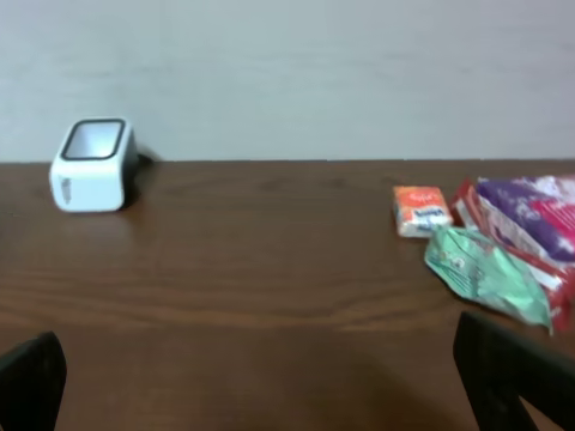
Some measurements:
- lateral correction for the teal packet: Right.
- axial distance tip to the teal packet: 19.5 centimetres.
